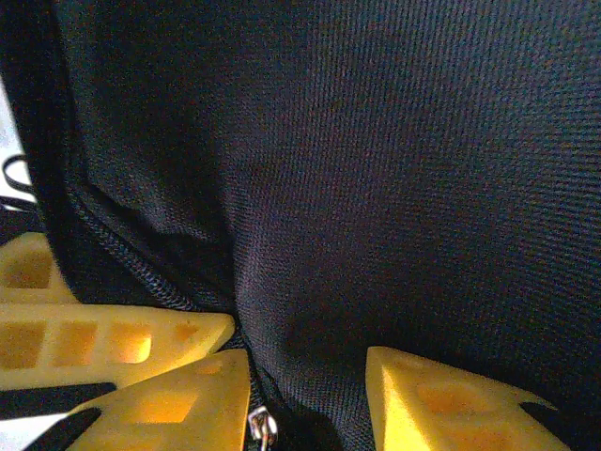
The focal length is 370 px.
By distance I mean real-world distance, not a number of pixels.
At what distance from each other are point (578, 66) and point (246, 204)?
0.077 meters

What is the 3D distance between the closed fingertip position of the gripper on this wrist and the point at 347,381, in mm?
11

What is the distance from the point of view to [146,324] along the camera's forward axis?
94mm

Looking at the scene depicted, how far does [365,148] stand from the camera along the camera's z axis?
8.4 cm

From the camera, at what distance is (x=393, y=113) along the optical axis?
0.079 meters

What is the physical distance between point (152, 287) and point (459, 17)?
96 mm

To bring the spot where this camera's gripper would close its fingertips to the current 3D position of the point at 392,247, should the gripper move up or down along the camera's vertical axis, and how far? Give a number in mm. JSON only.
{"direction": "up", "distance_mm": 30}

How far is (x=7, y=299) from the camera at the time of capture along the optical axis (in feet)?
0.280

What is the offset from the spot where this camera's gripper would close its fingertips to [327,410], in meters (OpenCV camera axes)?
(0.005, 0.013, 0.003)

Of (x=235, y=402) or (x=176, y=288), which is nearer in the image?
(x=235, y=402)

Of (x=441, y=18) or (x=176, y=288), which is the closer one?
(x=441, y=18)

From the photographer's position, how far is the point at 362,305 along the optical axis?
9.1 centimetres

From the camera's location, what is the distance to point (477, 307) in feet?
0.255

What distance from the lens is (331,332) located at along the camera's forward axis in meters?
0.095

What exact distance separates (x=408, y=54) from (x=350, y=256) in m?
0.047

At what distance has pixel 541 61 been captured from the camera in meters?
0.065

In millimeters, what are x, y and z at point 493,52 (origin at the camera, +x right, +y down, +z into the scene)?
(36, -33, 68)

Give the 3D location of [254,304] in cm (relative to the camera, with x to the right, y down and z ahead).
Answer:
(-1.4, 2.2, 10.3)

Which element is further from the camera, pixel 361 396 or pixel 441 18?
pixel 361 396

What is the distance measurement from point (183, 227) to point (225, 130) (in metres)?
0.030

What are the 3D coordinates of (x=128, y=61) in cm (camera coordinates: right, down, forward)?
(-5.1, -4.8, 10.6)

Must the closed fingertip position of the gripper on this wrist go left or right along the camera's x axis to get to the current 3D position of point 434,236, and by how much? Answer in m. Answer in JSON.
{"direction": "right", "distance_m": 0.028}

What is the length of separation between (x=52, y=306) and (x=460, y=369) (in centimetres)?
9.7

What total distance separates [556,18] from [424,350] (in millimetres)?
70

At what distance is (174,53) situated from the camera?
0.101 metres
